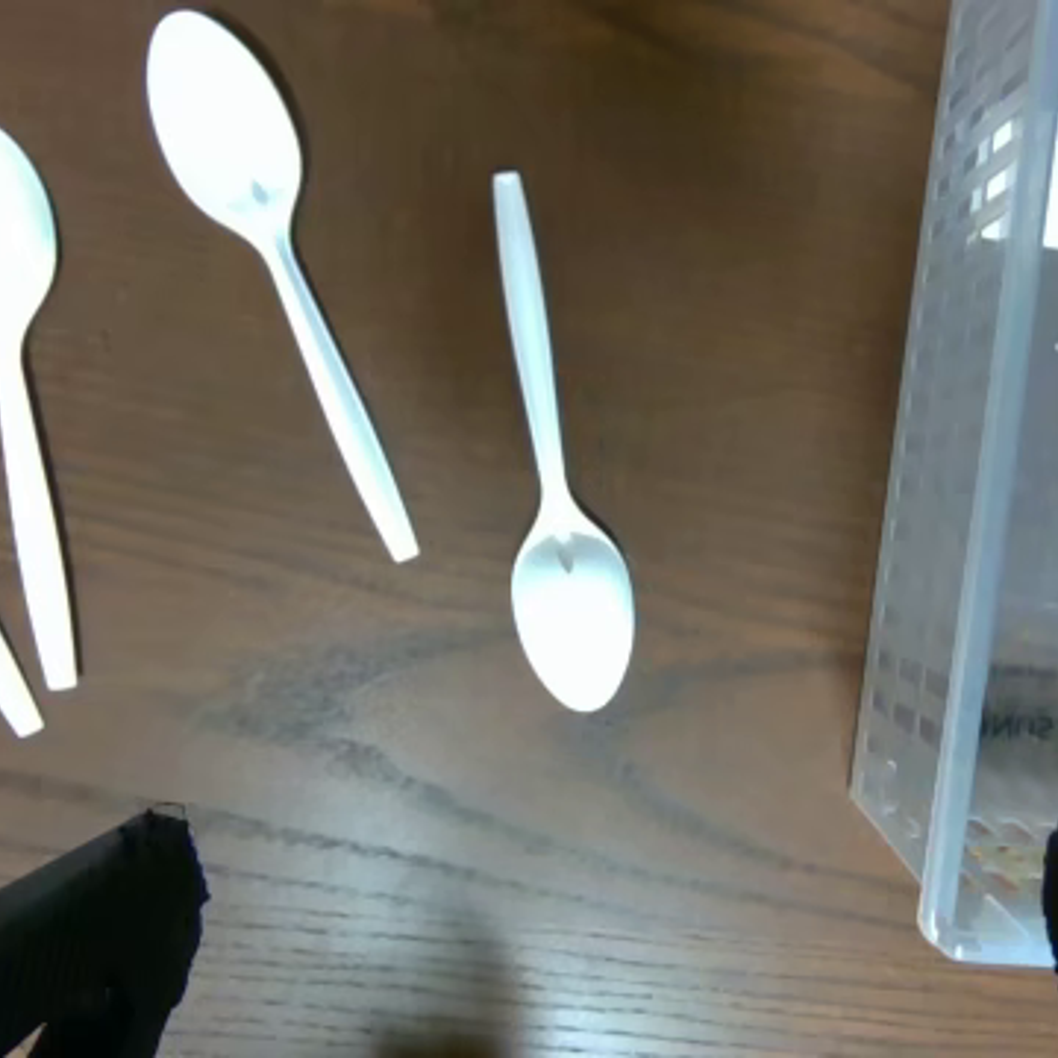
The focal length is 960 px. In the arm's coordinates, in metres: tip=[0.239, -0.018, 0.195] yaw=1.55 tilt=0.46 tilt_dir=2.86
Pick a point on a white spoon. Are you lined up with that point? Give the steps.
White spoon: at (577, 615)
Going straight down, the gripper lands at: (522, 630)
Error right in the picture: about 0.017 m
Error up in the picture: about 0.004 m
Picture right, in the arm's axes = (cos(yaw), sin(yaw)) = (cos(1.55), sin(1.55)) = (0.021, 1.000)
Picture up, in the arm's axes = (-sin(yaw), cos(yaw)) = (-1.000, 0.021)
Move = error right * picture right + error up * picture up = 0.017 * (0.021, 1.000) + 0.004 * (-1.000, 0.021) = (-0.004, 0.017) m
Goal = tip + move = (0.239, -0.018) + (-0.004, 0.017) = (0.235, -0.001) m
Distance to move = sqrt((-0.004)^2 + 0.017^2) = 0.017 m
Lined up (within 0.02 m)? 0.017 < 0.02, so yes
